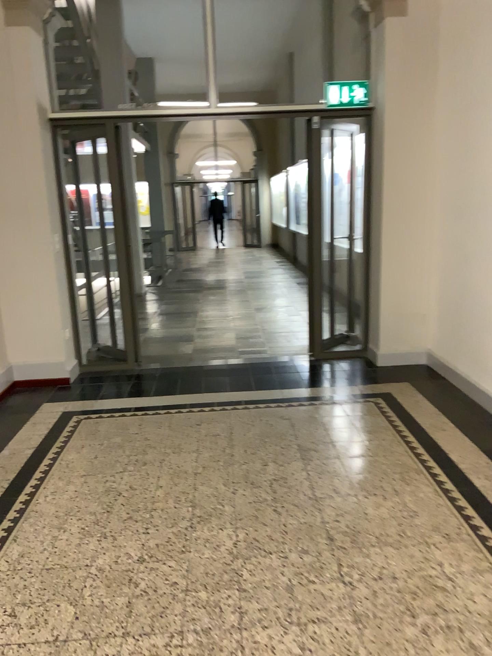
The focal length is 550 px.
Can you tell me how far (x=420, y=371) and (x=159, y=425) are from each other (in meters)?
2.26

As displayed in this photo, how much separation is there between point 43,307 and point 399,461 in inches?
122

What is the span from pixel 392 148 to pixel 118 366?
2.98 m

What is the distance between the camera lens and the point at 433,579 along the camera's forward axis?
82.5 inches

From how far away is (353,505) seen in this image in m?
2.61

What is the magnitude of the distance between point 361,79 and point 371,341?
224 centimetres

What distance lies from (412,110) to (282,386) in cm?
243

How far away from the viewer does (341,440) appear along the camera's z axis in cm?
332

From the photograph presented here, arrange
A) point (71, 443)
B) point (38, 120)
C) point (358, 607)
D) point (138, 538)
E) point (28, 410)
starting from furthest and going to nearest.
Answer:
point (38, 120)
point (28, 410)
point (71, 443)
point (138, 538)
point (358, 607)

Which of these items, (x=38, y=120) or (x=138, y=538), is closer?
(x=138, y=538)

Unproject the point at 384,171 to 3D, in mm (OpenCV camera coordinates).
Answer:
(1116, -1254, 4434)

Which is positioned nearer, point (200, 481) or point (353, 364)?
point (200, 481)

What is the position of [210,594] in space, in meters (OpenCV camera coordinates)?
(-0.14, 1.01, 2.05)

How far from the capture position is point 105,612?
198 centimetres

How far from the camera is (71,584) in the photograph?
7.01 feet

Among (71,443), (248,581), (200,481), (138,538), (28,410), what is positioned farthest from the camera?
(28,410)

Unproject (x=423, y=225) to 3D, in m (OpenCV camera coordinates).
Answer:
(1.46, -0.83, 4.52)

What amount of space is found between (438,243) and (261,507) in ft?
9.42

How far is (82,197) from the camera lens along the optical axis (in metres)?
4.78

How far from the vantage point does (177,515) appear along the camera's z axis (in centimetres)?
258

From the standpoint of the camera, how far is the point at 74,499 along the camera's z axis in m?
2.76

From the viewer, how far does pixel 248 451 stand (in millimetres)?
3219

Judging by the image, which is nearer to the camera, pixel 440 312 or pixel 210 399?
pixel 210 399
